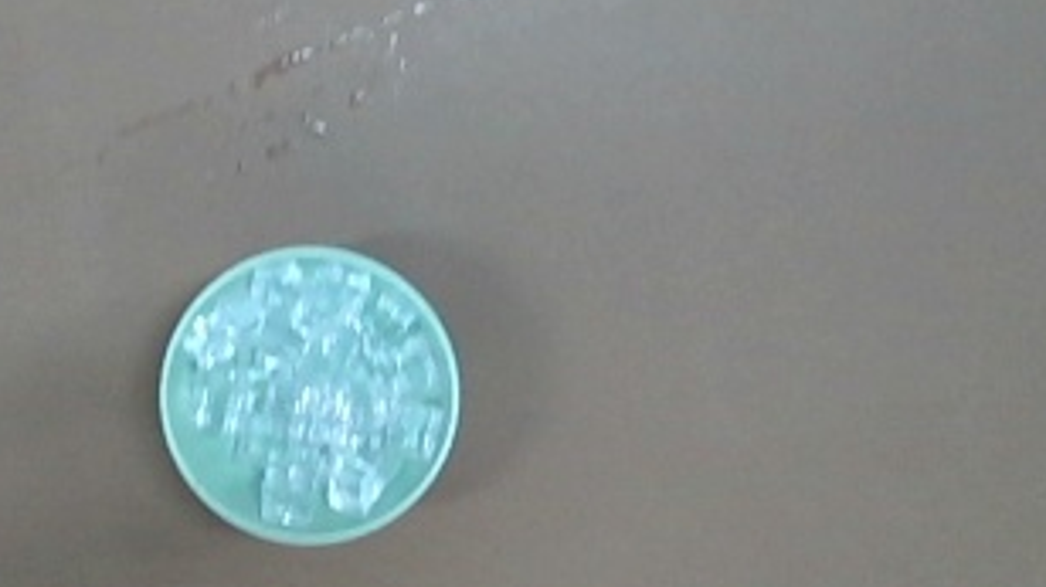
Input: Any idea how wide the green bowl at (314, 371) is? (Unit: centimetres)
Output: About 13.6 cm.
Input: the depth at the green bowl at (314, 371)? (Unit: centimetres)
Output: About 61.0 cm.
